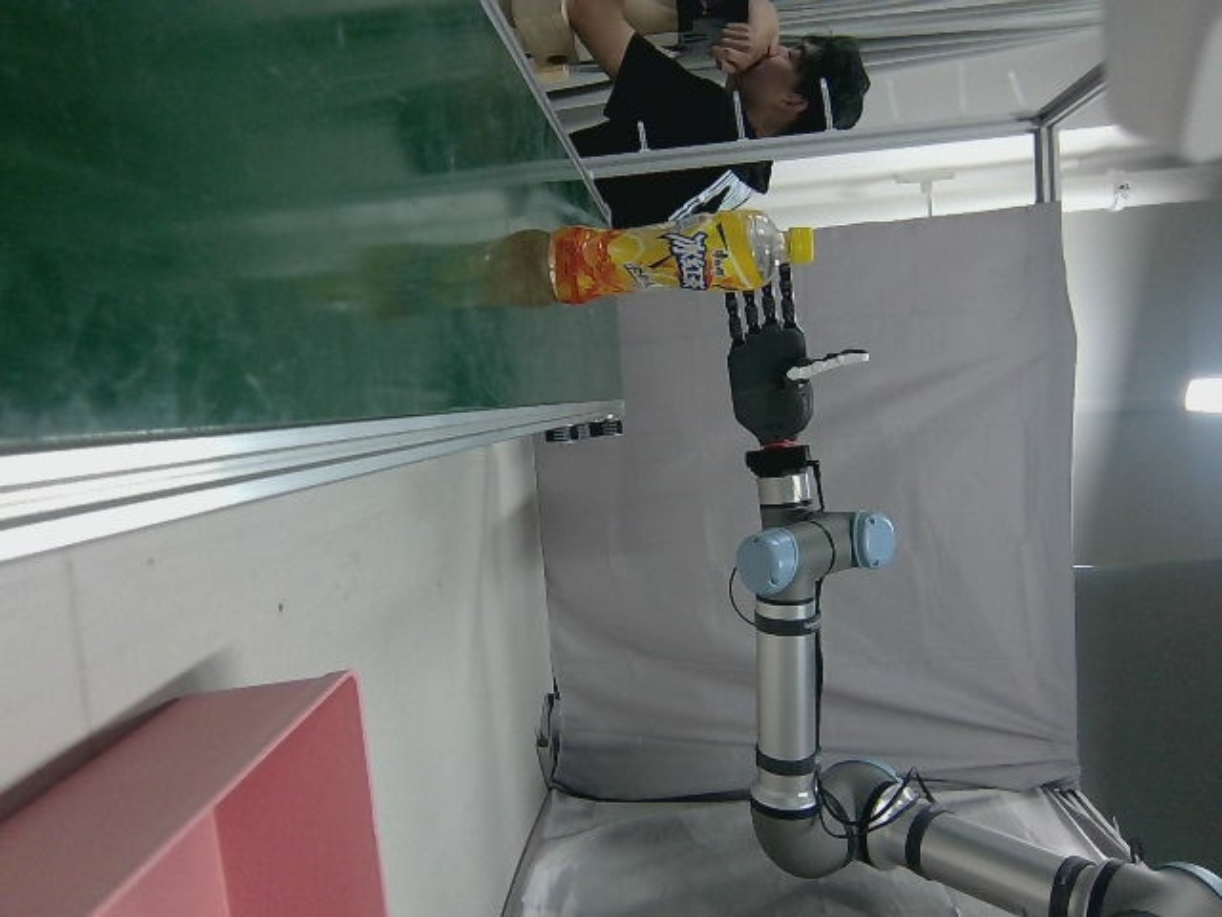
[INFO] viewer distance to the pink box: 21 inches.
